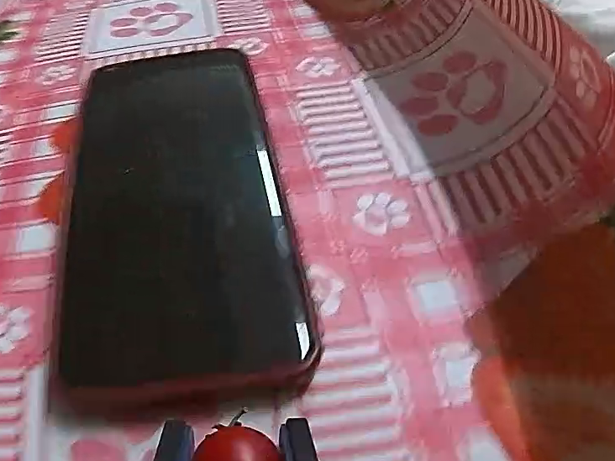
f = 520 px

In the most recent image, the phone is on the left.
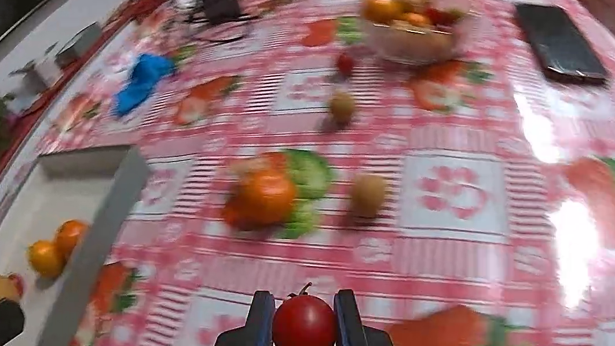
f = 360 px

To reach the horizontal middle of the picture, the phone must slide left.
